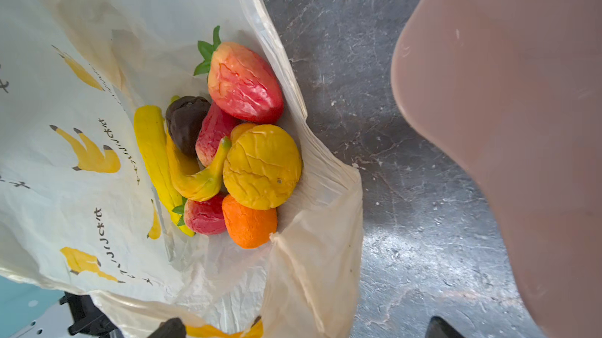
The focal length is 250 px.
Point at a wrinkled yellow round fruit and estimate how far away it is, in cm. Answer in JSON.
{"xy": [263, 161], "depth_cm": 19.5}
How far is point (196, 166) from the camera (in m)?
0.28
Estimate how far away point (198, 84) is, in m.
0.30
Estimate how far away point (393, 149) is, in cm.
17.2
